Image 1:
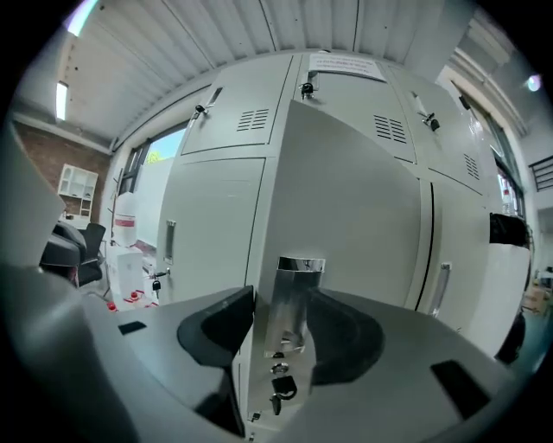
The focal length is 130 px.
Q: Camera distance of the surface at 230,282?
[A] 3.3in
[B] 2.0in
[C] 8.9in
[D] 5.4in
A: [C] 8.9in
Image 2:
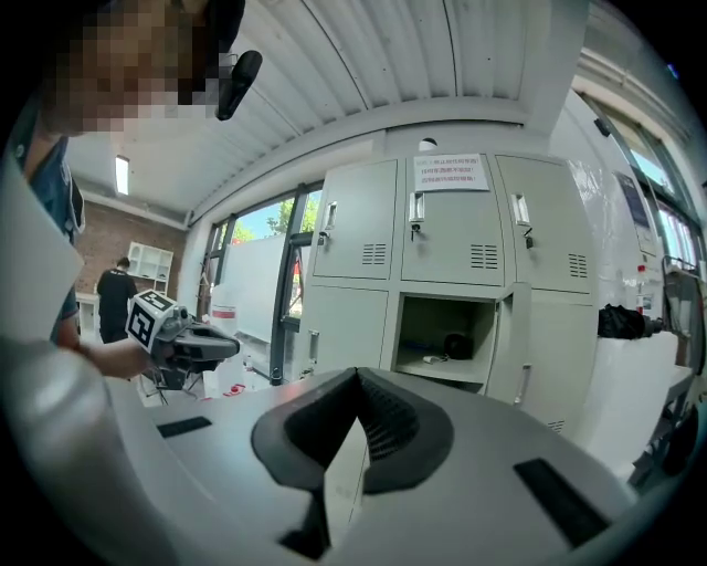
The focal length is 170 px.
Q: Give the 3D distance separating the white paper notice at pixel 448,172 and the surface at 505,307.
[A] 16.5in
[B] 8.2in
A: [A] 16.5in
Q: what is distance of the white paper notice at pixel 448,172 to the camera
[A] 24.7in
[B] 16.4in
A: [B] 16.4in
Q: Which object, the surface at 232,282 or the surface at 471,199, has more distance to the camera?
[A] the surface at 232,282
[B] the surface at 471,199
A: [A] the surface at 232,282
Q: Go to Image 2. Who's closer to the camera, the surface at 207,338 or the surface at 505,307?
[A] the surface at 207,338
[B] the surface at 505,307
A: [A] the surface at 207,338
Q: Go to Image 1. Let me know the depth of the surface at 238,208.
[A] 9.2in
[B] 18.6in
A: [A] 9.2in
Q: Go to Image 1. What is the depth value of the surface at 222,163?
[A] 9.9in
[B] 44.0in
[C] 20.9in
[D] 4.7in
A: [A] 9.9in
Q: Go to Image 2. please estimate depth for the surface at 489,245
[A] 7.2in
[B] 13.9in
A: [B] 13.9in
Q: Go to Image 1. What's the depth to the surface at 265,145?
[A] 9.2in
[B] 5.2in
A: [A] 9.2in
